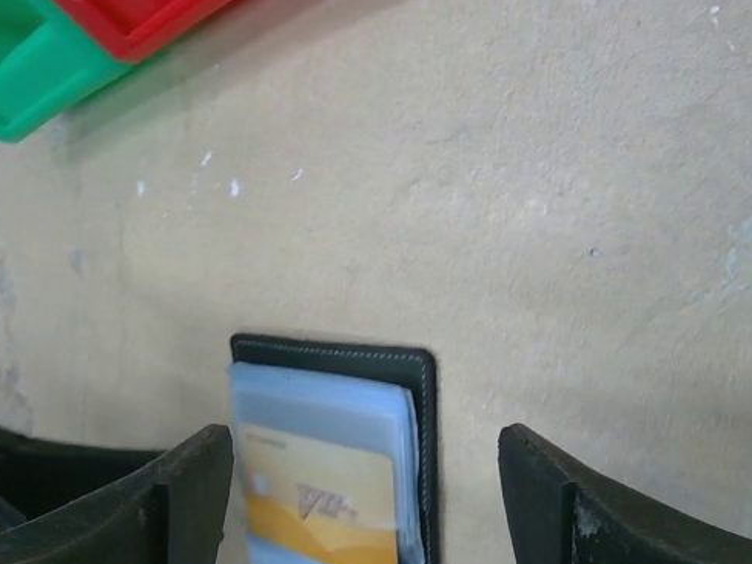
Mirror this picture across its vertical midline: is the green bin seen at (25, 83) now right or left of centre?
Right.
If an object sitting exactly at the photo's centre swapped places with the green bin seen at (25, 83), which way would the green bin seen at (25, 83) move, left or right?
Right.
